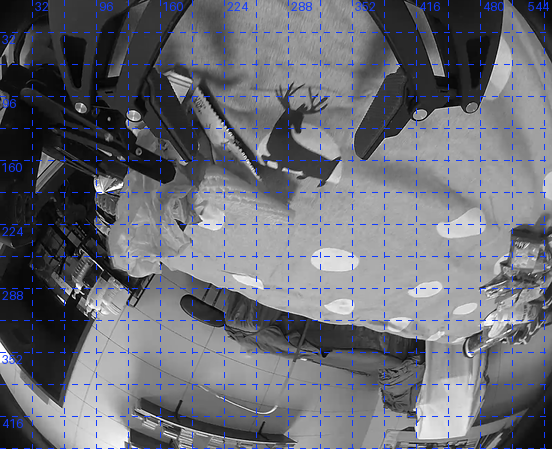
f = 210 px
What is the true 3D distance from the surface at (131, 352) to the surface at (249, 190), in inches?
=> 56.0 in.
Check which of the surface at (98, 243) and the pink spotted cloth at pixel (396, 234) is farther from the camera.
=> The surface at (98, 243).
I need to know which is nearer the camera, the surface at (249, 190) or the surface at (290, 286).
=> The surface at (249, 190).
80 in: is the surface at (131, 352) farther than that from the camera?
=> No.
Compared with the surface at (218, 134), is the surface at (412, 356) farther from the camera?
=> Yes.
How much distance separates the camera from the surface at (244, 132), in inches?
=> 6.2 in.
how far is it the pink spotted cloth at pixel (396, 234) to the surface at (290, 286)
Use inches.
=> 8.7 in.
